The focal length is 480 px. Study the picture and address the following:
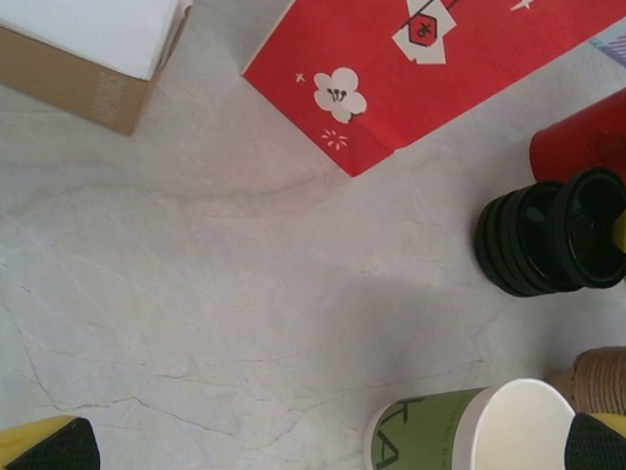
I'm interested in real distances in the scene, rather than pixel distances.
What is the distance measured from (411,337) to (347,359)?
5.9cm

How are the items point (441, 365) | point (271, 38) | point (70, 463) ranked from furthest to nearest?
point (441, 365), point (271, 38), point (70, 463)

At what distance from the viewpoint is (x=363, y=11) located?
25.6 centimetres

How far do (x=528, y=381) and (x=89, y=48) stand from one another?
27.1 cm

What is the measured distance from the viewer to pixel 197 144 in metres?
0.308

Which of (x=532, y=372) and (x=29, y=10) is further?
(x=532, y=372)

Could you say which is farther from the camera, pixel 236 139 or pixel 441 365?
pixel 441 365

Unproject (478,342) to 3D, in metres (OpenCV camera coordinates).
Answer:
(0.134, 0.087, 0.379)

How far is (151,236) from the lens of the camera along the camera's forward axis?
0.278 m

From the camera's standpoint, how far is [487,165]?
0.445m

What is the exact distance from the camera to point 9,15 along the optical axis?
21.8 centimetres

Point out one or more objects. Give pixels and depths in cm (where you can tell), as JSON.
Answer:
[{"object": "single lidless green cup", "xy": [481, 459]}, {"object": "top lid", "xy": [597, 227], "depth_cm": 36.3}, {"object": "red paper bag", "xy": [456, 50], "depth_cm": 24.5}, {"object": "white-topped box", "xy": [66, 26], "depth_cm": 22.9}]

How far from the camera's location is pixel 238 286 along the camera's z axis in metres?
0.295

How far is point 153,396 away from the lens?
9.99 inches

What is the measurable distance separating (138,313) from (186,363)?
0.125 ft

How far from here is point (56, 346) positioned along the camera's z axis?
239mm

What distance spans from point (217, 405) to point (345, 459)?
9.2cm

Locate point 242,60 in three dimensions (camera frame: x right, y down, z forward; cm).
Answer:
(-4.9, -12.2, 34.3)
